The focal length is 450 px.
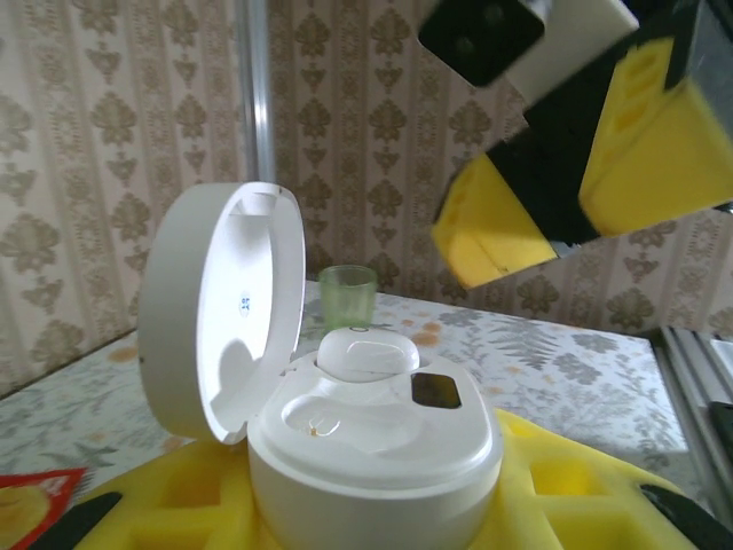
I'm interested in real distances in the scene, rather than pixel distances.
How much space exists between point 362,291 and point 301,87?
427 millimetres

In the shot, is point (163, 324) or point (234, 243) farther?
point (234, 243)

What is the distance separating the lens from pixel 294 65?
0.792 meters

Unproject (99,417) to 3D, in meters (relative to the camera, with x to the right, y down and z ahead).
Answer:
(-0.290, 0.152, 0.472)

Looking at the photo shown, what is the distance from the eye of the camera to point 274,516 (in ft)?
0.190

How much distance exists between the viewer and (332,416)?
0.227 feet

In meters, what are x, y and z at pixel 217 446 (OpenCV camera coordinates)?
(-0.024, 0.027, 0.071)

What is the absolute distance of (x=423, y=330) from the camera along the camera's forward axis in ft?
2.212

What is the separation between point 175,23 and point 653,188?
0.747 meters

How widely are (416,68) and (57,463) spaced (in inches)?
27.42

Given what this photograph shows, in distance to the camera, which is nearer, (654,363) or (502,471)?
(502,471)

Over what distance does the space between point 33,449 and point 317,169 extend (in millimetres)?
598

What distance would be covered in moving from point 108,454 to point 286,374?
440 millimetres

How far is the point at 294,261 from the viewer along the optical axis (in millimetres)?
99

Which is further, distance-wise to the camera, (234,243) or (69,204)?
(69,204)

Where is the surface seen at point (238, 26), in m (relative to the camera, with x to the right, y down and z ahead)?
(-0.231, -0.437, 0.777)

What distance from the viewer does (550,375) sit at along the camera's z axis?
56.5 cm

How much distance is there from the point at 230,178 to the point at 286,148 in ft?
0.393

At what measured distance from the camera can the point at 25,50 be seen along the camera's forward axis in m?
0.487

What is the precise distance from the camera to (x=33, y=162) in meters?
0.511

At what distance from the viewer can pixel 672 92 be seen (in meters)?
0.110

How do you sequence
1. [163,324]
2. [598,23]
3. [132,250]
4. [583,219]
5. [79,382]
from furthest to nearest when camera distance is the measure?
1. [132,250]
2. [79,382]
3. [583,219]
4. [598,23]
5. [163,324]

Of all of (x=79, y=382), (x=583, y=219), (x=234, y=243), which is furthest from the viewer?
(x=79, y=382)
